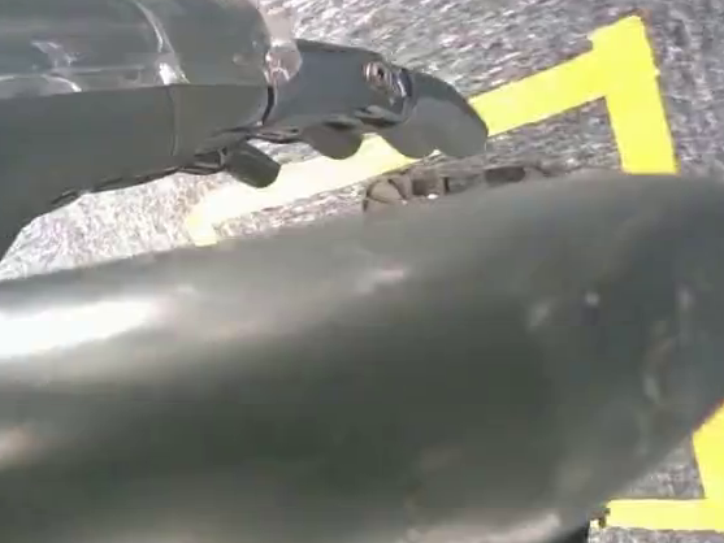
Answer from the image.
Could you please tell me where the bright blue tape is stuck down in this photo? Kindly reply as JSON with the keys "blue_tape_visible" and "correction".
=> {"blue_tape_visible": false, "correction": "The tape-like strips on the speckled grey surface are yellow, not blue."}
How far is the yellow floor marking located at 631,86 from me, looking through this camera?
=> 509 millimetres
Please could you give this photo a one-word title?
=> Robotics
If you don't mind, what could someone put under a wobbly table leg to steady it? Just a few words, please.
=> A folded piece of cardboard
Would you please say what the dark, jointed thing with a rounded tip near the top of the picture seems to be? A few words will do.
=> Part of a robotic hand
